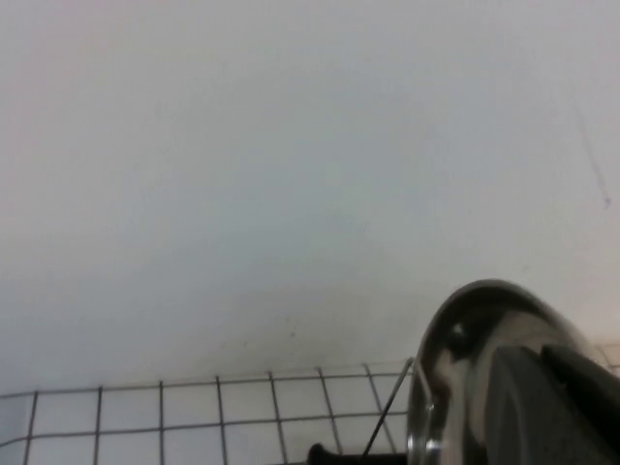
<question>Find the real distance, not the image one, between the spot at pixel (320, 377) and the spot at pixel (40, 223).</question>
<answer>I'd say 0.311 metres.</answer>
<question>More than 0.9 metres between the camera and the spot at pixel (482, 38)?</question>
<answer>No.</answer>
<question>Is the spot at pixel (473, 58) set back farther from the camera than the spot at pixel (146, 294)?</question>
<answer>No.</answer>
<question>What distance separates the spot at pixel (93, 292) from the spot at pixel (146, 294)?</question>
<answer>Roughly 0.039 metres in a straight line.</answer>
